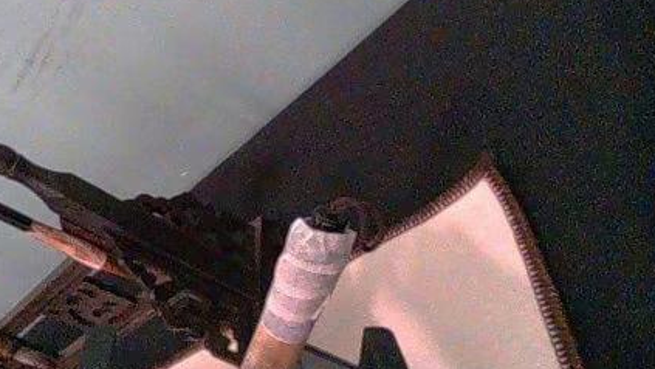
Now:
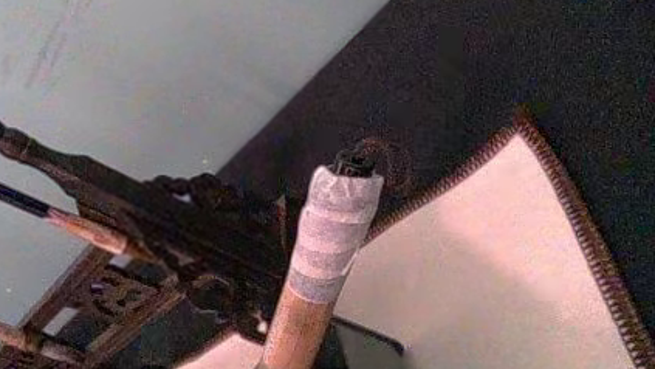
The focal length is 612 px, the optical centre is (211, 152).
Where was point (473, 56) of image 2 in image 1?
[447, 97]
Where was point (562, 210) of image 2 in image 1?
[520, 256]
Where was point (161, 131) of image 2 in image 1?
[143, 141]
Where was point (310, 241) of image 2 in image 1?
[285, 286]
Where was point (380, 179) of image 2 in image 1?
[353, 234]
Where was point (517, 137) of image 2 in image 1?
[483, 181]
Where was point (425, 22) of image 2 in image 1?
[404, 58]
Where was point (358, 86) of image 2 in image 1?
[337, 113]
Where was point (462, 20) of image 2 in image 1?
[439, 61]
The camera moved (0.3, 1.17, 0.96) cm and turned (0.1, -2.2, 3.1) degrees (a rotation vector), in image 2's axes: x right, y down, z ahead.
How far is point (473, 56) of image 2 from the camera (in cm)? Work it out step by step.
In image 1: (447, 97)
Lens distortion: small
Corrected for the turn = (447, 97) rotated by (-0.1, 2.2, -3.1) degrees = (471, 84)
Shift in y = 84 - 56 = 28 px
Pixels from centre = 84 - 152 = -68 px
Depth = (focal length × move down - pixels from centre × move ahead) / shift = (612 × 1.17 - (-68) × 0.96) / 28 = (716.04 - (-65.28)) / 28 = 781.32 / 28 = 27.9 cm
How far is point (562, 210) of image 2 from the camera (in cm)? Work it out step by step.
In image 1: (520, 256)
Lens distortion: small
Corrected for the turn = (520, 256) rotated by (-0.1, 2.2, -3.1) degrees = (556, 241)
Shift in y = 241 - 210 = 31 px
Pixels from centre = 241 - 152 = 89 px
Depth = (focal length × move down - pixels from centre × move ahead) / shift = (612 × 1.17 - 89 × 0.96) / 31 = (716.04 - 85.44) / 31 = 630.6 / 31 = 20.3 cm
